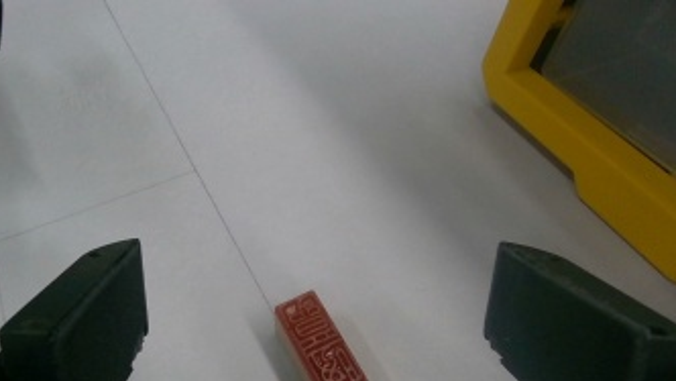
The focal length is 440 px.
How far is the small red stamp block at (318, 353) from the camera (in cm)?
13.8
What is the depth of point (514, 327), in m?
0.088
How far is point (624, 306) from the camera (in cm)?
6.9
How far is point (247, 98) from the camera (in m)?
0.236
